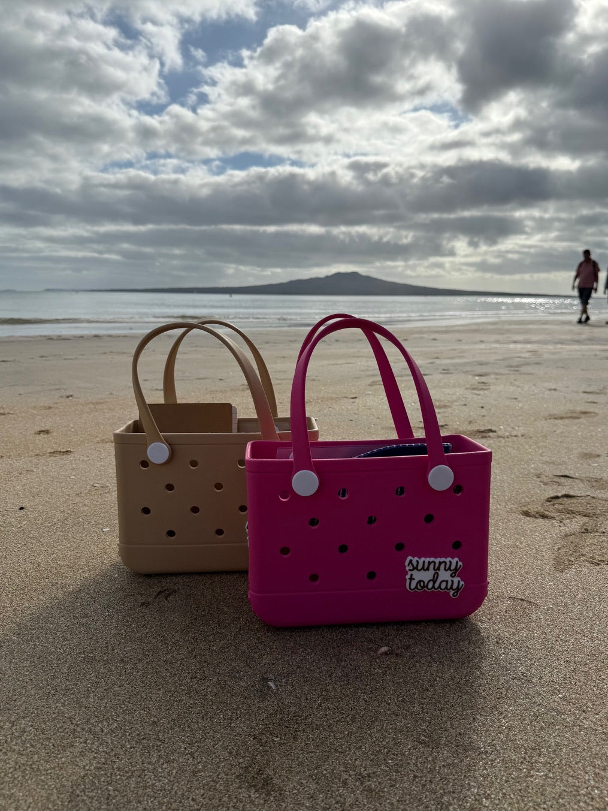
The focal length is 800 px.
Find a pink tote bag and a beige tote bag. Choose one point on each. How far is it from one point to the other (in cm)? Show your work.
Pink tote bag: pixel (367, 516), depth ≈ 101.0 cm
Beige tote bag: pixel (189, 468), depth ≈ 114.4 cm
Gap across the image ≈ 24.9 cm
Depth gap = 114.4 - 101.0 = 13.4 cm
Distance = sqrt(gap across the image^2 + depth gap^2) = sqrt(24.9^2 + 13.4^2) = 28.3 cm
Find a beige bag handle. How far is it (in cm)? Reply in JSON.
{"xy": [249, 371], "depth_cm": 113.3}
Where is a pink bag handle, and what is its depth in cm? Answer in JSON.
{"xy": [299, 413], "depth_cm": 98.5}
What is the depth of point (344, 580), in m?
1.023
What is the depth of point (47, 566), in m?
1.199
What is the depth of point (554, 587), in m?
1.134
